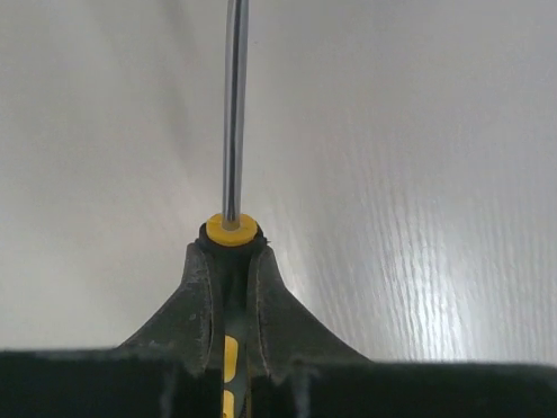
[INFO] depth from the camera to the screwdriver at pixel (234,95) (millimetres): 173
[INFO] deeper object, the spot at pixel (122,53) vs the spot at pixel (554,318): spot at pixel (554,318)
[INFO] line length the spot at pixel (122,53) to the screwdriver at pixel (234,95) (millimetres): 42
